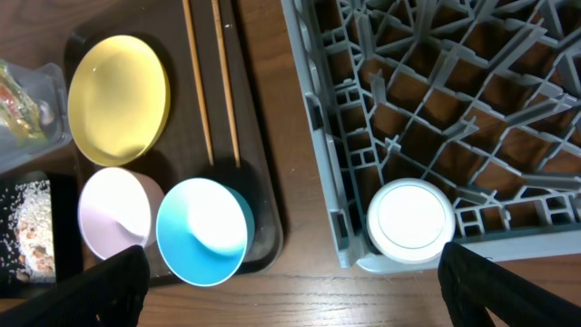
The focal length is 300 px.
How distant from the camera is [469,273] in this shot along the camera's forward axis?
0.261 ft

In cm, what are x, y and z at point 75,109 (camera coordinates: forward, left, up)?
(44.2, 32.1, 7.9)

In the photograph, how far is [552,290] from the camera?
261mm

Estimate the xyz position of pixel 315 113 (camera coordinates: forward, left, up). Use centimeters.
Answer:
(24.2, -2.3, 4.0)

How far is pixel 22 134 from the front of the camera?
0.46m

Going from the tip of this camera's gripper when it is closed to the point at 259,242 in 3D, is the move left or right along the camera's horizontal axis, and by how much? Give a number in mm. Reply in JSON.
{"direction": "left", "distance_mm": 34}

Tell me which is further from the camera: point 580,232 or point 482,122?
point 482,122

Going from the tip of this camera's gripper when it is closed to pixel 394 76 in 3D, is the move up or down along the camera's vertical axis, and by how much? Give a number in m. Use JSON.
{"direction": "up", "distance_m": 0.119}

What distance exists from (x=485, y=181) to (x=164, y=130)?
0.38m

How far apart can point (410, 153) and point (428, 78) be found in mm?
74

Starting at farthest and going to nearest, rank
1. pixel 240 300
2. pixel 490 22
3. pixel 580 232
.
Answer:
pixel 240 300, pixel 490 22, pixel 580 232

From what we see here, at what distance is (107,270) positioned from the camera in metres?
0.08

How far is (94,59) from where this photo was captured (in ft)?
1.42

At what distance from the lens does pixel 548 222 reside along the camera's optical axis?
0.25m

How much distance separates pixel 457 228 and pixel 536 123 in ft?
0.38

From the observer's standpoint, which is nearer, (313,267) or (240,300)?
(313,267)

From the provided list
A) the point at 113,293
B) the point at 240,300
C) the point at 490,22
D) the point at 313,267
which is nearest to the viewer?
the point at 113,293

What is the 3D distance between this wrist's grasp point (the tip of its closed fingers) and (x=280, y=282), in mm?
272

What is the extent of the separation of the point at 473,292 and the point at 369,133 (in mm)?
234

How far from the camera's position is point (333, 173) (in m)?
0.24

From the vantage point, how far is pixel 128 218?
0.41 meters

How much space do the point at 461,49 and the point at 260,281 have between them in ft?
1.06

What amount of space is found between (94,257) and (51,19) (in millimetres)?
402

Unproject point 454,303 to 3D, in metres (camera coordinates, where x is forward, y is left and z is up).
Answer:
(0.087, -0.050, -0.042)

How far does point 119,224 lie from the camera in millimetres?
412

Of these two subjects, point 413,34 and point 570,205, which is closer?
point 570,205

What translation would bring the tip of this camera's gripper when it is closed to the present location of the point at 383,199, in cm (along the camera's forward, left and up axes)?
(11.2, -6.8, 0.9)
